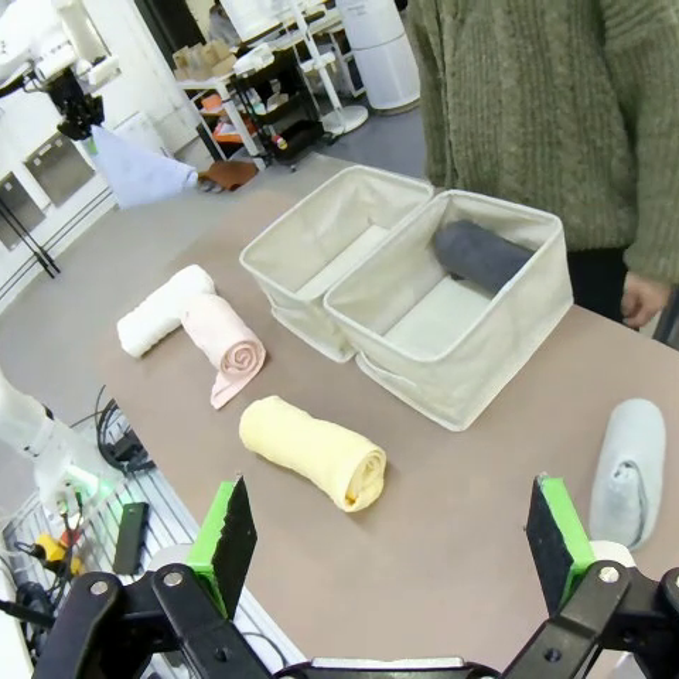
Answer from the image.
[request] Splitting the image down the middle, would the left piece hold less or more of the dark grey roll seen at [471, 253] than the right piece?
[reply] less
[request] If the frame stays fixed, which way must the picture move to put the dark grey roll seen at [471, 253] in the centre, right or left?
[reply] left
